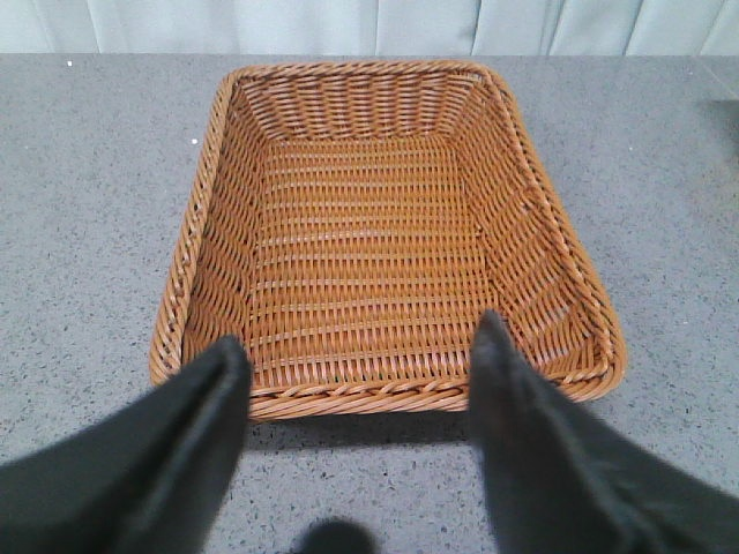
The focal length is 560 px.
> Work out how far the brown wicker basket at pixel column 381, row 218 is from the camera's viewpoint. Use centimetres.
About 44.4 cm from the camera.
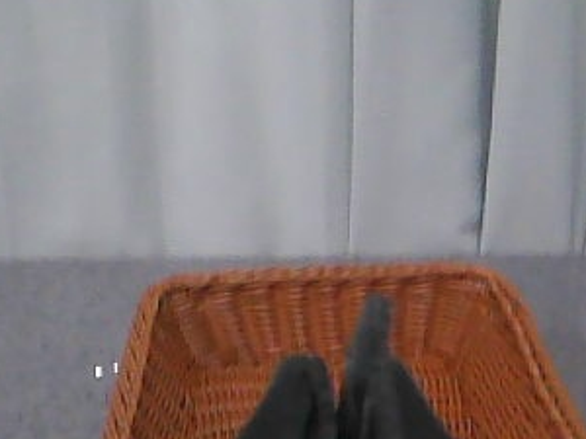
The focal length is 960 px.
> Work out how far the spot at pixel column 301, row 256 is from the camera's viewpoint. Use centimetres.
About 83.5 cm from the camera.
